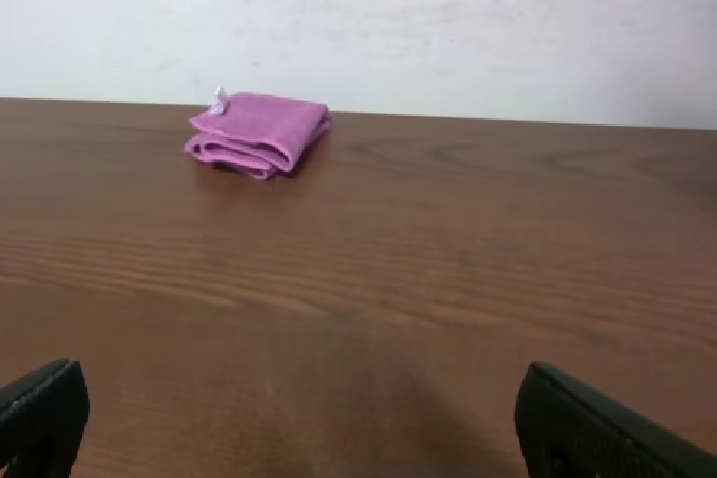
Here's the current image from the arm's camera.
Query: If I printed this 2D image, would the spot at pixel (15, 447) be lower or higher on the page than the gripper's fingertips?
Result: Lower.
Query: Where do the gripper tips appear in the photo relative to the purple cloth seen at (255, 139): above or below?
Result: Below.
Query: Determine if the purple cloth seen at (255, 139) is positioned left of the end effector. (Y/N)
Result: Y.
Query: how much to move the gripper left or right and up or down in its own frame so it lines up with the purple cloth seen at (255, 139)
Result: 4.2 cm left, 5.8 cm down.
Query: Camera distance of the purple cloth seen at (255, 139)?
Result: 45.1 cm.
